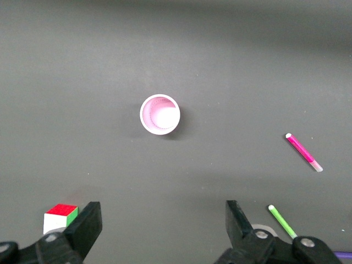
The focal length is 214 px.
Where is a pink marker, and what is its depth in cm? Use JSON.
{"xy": [303, 152], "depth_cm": 54.7}
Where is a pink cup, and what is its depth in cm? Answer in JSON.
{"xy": [160, 115], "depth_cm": 56.2}
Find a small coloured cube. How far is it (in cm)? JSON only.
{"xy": [61, 216], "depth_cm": 54.6}
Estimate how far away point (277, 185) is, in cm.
57.1
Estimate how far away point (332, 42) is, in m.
0.53
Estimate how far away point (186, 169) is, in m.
0.58
